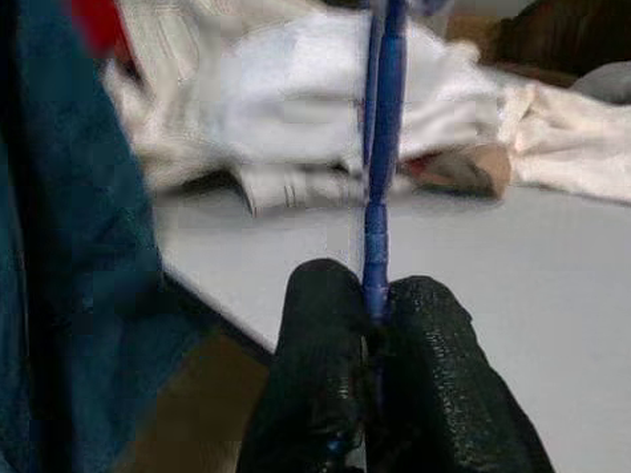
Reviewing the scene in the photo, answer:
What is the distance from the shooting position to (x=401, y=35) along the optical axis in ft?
0.272

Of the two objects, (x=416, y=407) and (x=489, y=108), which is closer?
(x=416, y=407)

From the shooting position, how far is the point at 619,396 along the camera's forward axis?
0.898ft

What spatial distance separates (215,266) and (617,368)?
239mm

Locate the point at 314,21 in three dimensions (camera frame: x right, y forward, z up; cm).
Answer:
(-0.1, 43.3, 17.1)

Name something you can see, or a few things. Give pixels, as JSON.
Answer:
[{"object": "blue wire", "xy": [375, 198]}]

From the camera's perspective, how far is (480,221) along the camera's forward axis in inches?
16.49

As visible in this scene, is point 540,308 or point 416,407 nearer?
point 416,407

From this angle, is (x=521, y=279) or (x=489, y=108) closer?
(x=521, y=279)

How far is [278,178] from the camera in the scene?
1.287 feet

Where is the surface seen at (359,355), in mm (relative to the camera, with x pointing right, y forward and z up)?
(5, 68, -15)

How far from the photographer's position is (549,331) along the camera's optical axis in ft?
1.027

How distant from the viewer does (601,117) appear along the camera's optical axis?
0.634m

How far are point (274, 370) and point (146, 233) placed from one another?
28.0cm

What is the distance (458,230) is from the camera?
40.4cm

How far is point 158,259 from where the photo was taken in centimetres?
33.5

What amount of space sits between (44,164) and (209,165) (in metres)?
0.121

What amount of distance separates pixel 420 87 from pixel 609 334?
0.241 meters
